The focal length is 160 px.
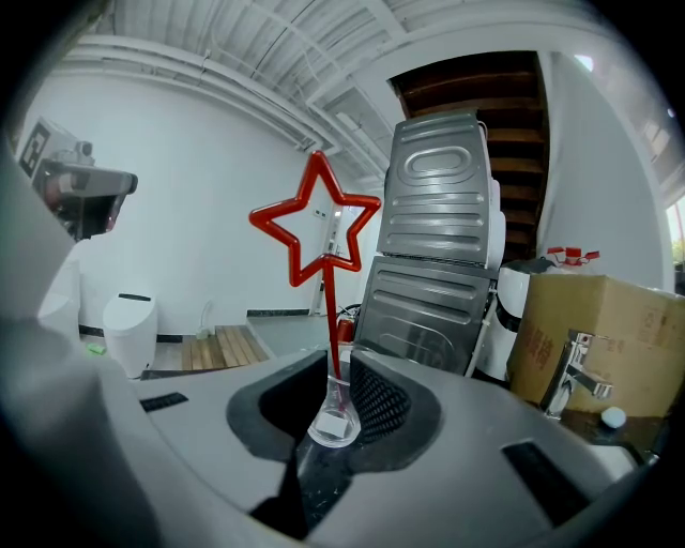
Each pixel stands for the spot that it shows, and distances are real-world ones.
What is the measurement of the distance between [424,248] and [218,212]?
1.809m

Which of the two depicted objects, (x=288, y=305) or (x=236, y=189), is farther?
(x=288, y=305)

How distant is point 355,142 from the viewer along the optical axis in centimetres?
159.4

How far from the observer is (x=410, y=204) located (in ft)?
2.197

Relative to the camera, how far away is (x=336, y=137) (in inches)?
62.88

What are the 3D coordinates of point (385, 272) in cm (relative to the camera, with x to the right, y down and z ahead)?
(19.7, -0.1, 72.8)

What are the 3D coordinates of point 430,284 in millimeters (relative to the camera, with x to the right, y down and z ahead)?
(346, 45, 589)

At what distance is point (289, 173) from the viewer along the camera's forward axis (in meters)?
1.777

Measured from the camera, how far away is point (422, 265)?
618 millimetres

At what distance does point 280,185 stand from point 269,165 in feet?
0.915

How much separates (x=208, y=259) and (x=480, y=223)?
2.036 m

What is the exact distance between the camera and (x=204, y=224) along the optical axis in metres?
1.265

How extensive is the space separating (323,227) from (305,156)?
1.014 meters

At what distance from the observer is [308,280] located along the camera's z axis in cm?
227.2

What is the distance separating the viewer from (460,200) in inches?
20.76

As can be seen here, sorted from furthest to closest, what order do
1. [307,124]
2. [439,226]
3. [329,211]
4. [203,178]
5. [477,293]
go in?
[329,211]
[307,124]
[203,178]
[439,226]
[477,293]

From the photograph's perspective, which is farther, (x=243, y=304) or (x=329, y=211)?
(x=329, y=211)
